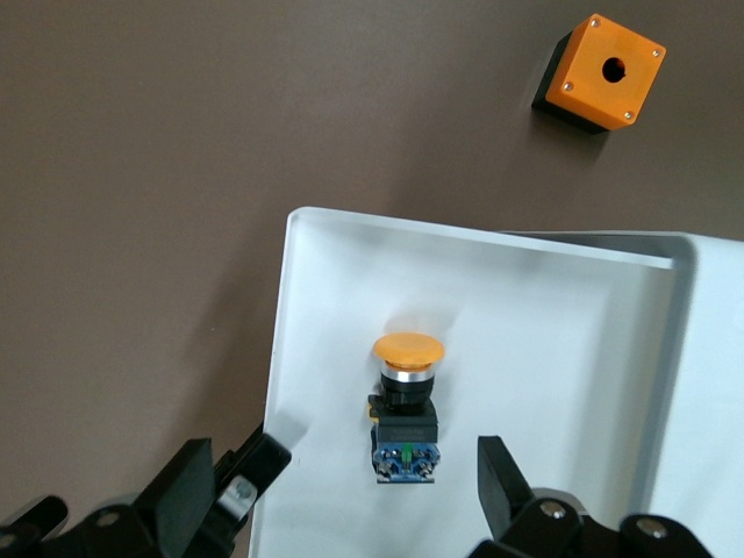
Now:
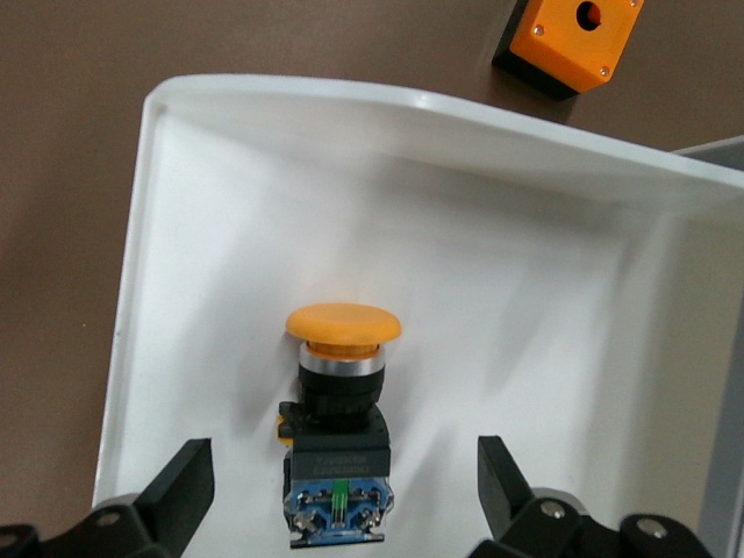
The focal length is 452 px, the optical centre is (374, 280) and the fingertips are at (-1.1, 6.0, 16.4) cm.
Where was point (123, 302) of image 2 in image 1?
[276, 334]
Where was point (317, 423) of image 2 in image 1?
[392, 409]
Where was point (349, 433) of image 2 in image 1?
[412, 415]
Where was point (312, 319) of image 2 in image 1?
[389, 346]
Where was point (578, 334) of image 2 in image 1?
[577, 351]
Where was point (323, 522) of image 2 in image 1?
[397, 469]
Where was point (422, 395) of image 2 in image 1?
[461, 392]
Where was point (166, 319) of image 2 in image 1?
[299, 343]
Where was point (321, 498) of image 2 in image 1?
[395, 454]
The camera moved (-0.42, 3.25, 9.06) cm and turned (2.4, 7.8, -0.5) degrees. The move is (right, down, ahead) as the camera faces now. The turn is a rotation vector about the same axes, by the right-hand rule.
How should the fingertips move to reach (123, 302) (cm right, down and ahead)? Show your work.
Same point in image 1: (276, 334)
Lens distortion: small
With the camera's turn undone = (276, 334) rotated by (-2.4, -7.8, 0.5) degrees = (208, 355)
Disparity in x = 208 - 123 = 85 px
Pixels from centre = 208 - 374 = -166 px
Depth = (focal length * move right - pixels from centre * move ahead) / disparity = (452 * (-0.42) - (-166) * 9.06) / 85 = (-189.84 - (-1503.96)) / 85 = 1314.12 / 85 = 15.5 cm
Right of the camera = (x - centre x) * depth / focal length = (123 - 374) * 15.5 / 452 = -8.6 cm
Down from the camera = (y - centre y) * depth / focal length = (302 - 280) * 15.5 / 452 = 0.8 cm
From the fingertips = (right, down, depth) - fingertips = (-8.6, 0.8, 15.5) - (-1.1, 6.0, 16.4) = (-7.5, -5.2, -0.9) cm
Between the fingers? no
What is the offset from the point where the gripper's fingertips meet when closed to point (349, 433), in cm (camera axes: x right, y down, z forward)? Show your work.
Same point in image 1: (412, 415)
Lens distortion: small
With the camera's turn undone = (412, 415) rotated by (-2.4, -7.8, 0.5) degrees = (349, 436)
Disparity in y = 436 - 433 = 3 px, too small to triangulate
Estimated depth ~ 14.6 cm
Right of the camera = (x - centre x) * depth / focal length = (349 - 374) * 14.6 / 452 = -0.8 cm
Down from the camera = (y - centre y) * depth / focal length = (433 - 280) * 14.6 / 452 = 4.9 cm
From the fingertips = (right, down, depth) - fingertips = (-0.8, 4.9, 14.6) - (-1.1, 6.0, 16.4) = (0.3, -1.1, -1.8) cm
Between the fingers? maybe
